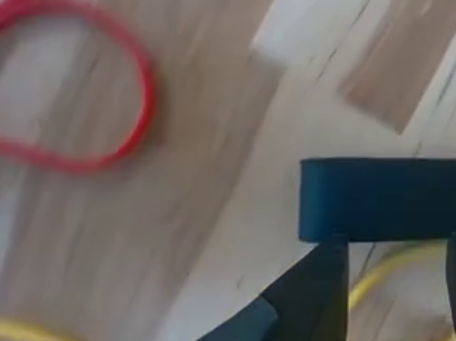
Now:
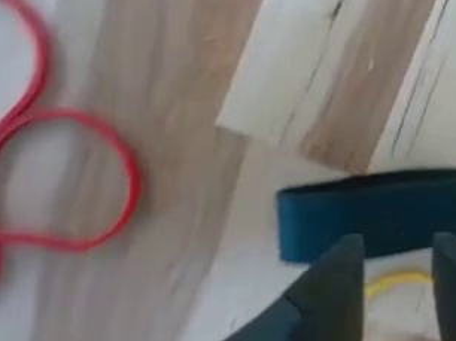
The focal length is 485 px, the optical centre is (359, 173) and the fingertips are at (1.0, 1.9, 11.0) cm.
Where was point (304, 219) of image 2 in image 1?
[329, 190]
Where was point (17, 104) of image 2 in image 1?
out of view
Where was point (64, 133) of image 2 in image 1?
[72, 32]
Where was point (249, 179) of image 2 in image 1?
[280, 115]
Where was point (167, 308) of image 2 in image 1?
[168, 255]
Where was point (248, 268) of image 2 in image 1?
[261, 227]
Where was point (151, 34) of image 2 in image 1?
out of view
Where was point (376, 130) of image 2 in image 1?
[423, 79]
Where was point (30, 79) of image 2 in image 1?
out of view
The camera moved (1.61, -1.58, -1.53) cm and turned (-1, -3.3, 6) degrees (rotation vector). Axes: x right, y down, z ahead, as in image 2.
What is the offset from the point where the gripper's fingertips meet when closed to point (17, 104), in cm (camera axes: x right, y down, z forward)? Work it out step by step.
Same point in image 1: out of view, so can't triangulate
Depth by eye ≈ 11.6 cm
Right of the camera = (x - centre x) × depth / focal length = (17 - 359) × 11.6 / 485 = -8.2 cm
Down from the camera = (y - centre y) × depth / focal length = (104 - 173) × 11.6 / 485 = -1.7 cm
Offset = (right, down, depth) - fingertips = (-8.2, -1.7, 11.6) - (1.0, 1.9, 11.0) = (-9.2, -3.6, 0.6) cm
Would the fingertips close on that exact spot? no
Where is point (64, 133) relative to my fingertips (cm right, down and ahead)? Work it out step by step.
Same point in image 1: (72, 32)
Lens distortion: small
Corrected for the turn = (72, 32) rotated by (1, 3.3, -6) degrees = (94, 56)
Disparity in y = 56 - 133 = -77 px
Pixels from centre = 56 - 173 = -117 px
Depth = (focal length × move down - pixels from centre × move ahead) / disparity = (485 × (-1.58) - (-117) × (-1.53)) / (-77) = (-766.3 - 179.01) / (-77) = -945.31 / (-77) = 12.3 cm
Right of the camera = (x - centre x) × depth / focal length = (64 - 359) × 12.3 / 485 = -7.5 cm
Down from the camera = (y - centre y) × depth / focal length = (133 - 173) × 12.3 / 485 = -1.0 cm
Offset = (right, down, depth) - fingertips = (-7.5, -1.0, 12.3) - (1.0, 1.9, 11.0) = (-8.5, -2.9, 1.3) cm
Would the fingertips close on that exact spot? no
